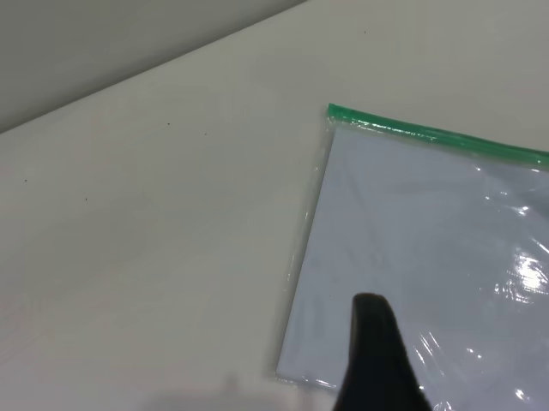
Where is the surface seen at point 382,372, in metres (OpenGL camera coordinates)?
(0.017, -0.028, -0.090)

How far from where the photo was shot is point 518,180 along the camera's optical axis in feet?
1.495

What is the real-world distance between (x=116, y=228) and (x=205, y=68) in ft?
0.557

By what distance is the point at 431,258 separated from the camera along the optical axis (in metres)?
0.426

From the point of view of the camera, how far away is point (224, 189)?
0.440 metres

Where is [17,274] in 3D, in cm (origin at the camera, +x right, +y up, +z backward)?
(-20.0, -4.8, -40.5)

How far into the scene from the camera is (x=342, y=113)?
18.60 inches

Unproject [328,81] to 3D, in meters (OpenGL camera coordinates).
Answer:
(0.044, 0.121, -0.487)

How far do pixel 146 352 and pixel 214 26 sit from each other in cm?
30.2

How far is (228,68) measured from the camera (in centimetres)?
48.6

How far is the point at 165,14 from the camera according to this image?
450 mm

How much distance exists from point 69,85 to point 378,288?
314 millimetres

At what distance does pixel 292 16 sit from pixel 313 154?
152 millimetres

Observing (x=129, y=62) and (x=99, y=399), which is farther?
(x=129, y=62)

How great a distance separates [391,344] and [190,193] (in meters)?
0.353

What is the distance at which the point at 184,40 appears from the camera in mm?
493

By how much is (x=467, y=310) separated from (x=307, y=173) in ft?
0.555

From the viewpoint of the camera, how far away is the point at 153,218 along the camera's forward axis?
0.427m

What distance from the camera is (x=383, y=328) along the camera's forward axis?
0.348 feet
